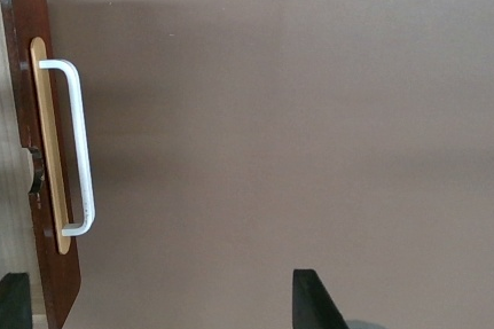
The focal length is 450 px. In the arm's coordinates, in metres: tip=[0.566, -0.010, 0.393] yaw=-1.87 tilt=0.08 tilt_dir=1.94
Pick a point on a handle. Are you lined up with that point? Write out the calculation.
Handle: at (83, 142)
Spot straight below the gripper: (200, 88)
Offset right in the picture ≈ -0.101 m
Offset up in the picture ≈ -0.026 m
Picture right, in the arm's axes = (cos(yaw), sin(yaw)) = (cos(-1.87), sin(-1.87)) = (-0.295, -0.956)
Picture up, in the arm's axes = (-sin(yaw), cos(yaw)) = (0.956, -0.295)
Move = offset right × picture right + offset up × picture up = -0.101 × (-0.295, -0.956) + (-0.026) × (0.956, -0.295) = (0.005, 0.104) m
Goal = tip + move = (0.566, -0.010) + (0.005, 0.104) = (0.571, 0.094) m
Length of the move = √(0.005² + 0.104²) = 0.104 m
Lined up (within 0.02 m)? 0.104 ≥ 0.02, so no
